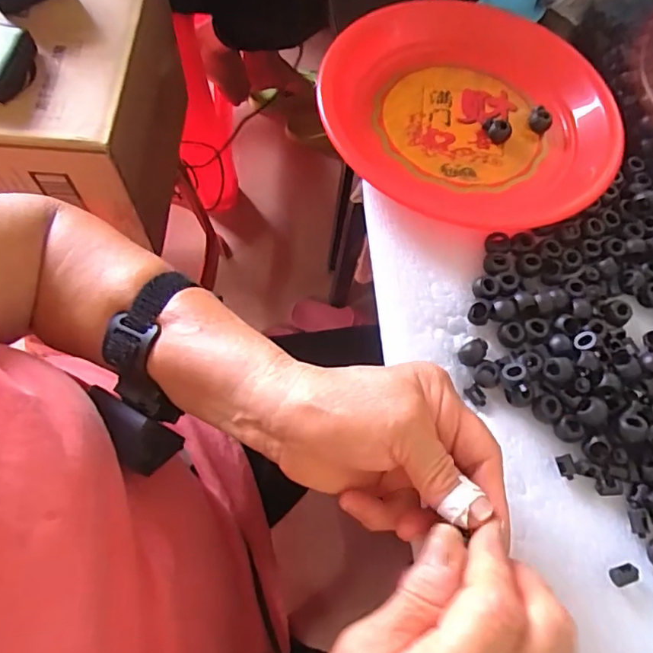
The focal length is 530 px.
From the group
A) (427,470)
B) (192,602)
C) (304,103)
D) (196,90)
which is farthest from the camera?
(304,103)

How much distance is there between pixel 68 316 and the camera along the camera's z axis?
0.339 m

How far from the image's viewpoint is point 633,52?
16.13 inches

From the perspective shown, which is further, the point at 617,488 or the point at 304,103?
the point at 304,103

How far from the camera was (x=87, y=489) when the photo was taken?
0.910 ft

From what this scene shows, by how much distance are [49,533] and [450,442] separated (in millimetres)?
191

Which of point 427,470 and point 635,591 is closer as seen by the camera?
point 427,470

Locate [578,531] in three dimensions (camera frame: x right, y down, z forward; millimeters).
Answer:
(147, 119, 314)

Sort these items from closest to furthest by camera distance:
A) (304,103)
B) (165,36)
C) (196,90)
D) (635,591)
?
(635,591) < (165,36) < (196,90) < (304,103)

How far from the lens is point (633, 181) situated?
0.387m

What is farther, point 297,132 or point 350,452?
point 297,132

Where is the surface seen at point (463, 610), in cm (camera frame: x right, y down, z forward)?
(5.2, 10.7, 20.7)

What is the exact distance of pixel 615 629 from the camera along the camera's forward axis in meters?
0.295

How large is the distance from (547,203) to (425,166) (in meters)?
0.092

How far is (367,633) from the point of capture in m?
0.219

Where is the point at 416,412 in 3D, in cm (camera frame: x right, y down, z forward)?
(4.3, 4.1, 25.5)

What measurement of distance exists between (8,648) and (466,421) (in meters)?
0.219

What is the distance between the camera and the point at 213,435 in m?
0.489

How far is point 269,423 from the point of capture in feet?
0.894

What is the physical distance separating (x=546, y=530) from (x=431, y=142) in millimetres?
281

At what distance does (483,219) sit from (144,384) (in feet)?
0.792

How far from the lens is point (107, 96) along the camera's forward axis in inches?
19.73

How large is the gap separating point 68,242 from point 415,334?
9.09 inches
